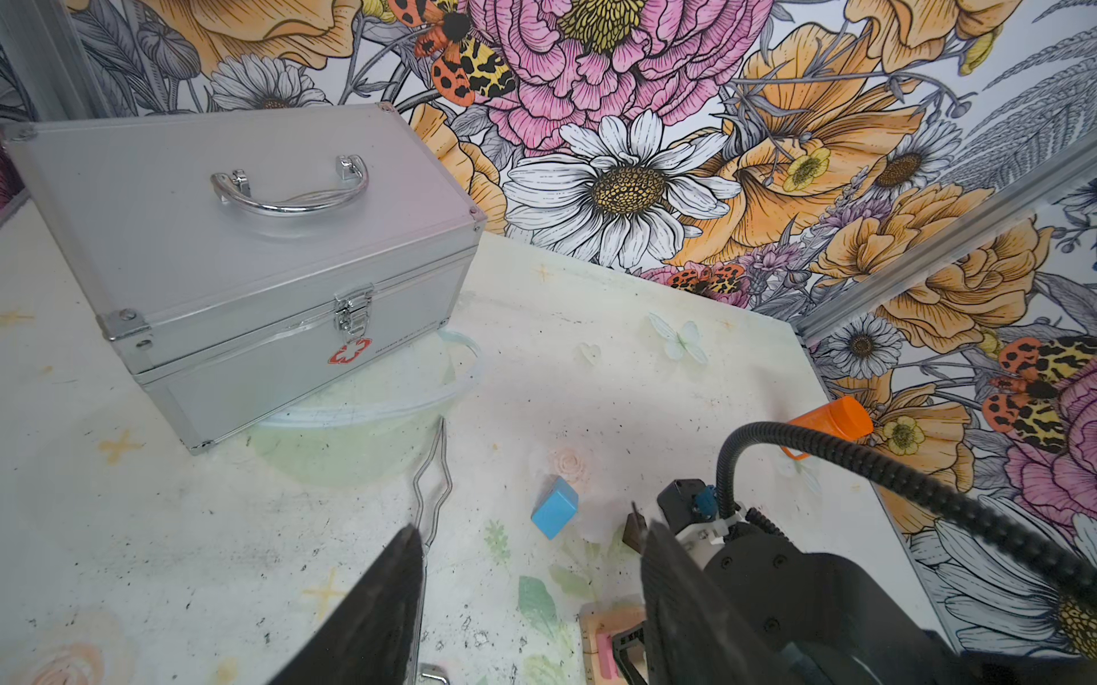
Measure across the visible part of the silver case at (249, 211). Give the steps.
Real span ≈ 25.4 cm
Opposite edges: (87, 297), (409, 128)
Span in the image = sqrt((409 - 87)^2 + (297 - 128)^2) = 364 px
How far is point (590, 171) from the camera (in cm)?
52.9
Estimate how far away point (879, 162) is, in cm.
54.5
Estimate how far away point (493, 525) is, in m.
0.365
